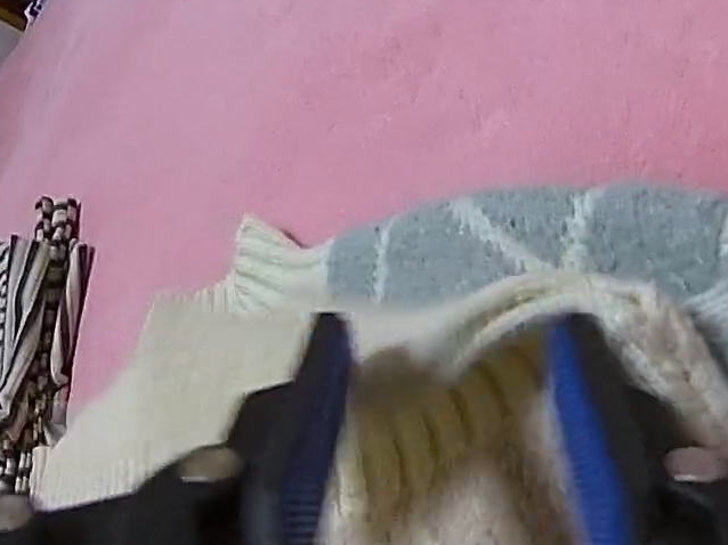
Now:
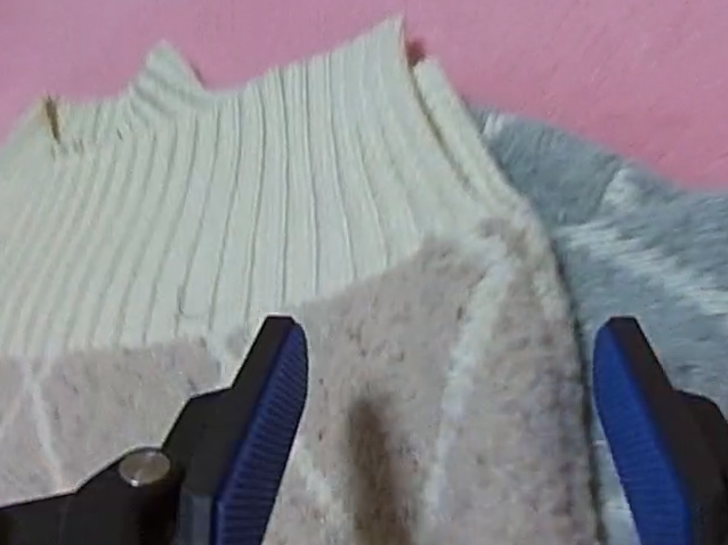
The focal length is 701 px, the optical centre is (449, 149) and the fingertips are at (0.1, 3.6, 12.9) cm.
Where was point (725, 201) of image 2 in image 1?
out of view
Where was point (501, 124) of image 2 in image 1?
[591, 203]
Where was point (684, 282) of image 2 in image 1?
out of view
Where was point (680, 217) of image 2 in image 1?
out of view
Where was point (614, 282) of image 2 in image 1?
out of view
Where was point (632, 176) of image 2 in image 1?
out of view
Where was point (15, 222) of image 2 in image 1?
[159, 429]
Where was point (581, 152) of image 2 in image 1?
[683, 206]
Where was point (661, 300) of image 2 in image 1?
out of view
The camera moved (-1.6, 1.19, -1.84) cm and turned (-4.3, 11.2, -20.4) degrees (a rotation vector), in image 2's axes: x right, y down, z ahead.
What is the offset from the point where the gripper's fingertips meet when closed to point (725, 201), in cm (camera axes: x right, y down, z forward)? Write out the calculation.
In image 1: out of view, so can't triangulate
Estimated depth ~ 14.1 cm
Right of the camera ~ 5.9 cm
Down from the camera ~ 1.1 cm
From the fingertips = (right, down, depth) - fingertips = (5.9, 1.1, 14.1) - (0.1, 3.6, 12.9) = (5.8, -2.5, 1.2) cm
Would the fingertips close on that exact spot? no
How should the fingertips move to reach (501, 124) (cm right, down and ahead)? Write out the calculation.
In image 1: (591, 203)
Lens distortion: small
Corrected for the turn = (591, 203) rotated by (4.3, -11.2, 20.4) degrees = (437, 172)
Shift in x = 437 - 501 = -64 px
Pixels from centre = 437 - 449 = -12 px
Depth = (focal length * move right - pixels from centre * move ahead) / shift = (701 * (-1.6) - (-12) * (-1.84)) / (-64) = (-1121.6 - 22.08) / (-64) = -1143.68 / (-64) = 17.9 cm
Right of the camera = (x - centre x) * depth / focal length = (501 - 449) * 17.9 / 701 = 1.3 cm
Down from the camera = (y - centre y) * depth / focal length = (124 - 149) * 17.9 / 701 = -0.6 cm
From the fingertips = (right, down, depth) - fingertips = (1.3, -0.6, 17.9) - (0.1, 3.6, 12.9) = (1.2, -4.2, 5.0) cm
Would the fingertips close on that exact spot? no
